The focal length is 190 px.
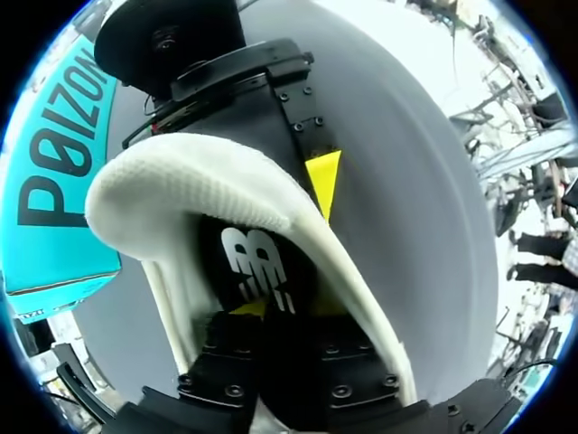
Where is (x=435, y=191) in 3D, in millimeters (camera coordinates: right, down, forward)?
(132, -28, 134)

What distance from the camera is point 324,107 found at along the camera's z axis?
141 millimetres

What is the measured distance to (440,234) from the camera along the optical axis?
0.132 metres

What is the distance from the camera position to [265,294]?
0.105m

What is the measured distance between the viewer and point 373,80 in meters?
0.142

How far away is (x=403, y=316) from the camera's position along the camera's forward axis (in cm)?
12.9

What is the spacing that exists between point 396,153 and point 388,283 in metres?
0.108

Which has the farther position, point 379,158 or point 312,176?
point 379,158

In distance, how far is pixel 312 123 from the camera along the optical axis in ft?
0.296

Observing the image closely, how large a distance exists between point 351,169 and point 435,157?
94 millimetres

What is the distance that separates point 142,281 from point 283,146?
0.598ft

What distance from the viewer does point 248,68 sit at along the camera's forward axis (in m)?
0.074

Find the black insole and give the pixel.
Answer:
(257, 267)

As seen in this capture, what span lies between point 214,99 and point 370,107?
0.132 metres

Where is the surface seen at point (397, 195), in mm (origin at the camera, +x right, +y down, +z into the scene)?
(87, -21, 135)

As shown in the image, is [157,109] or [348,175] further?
[348,175]

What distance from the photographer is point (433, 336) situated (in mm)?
126
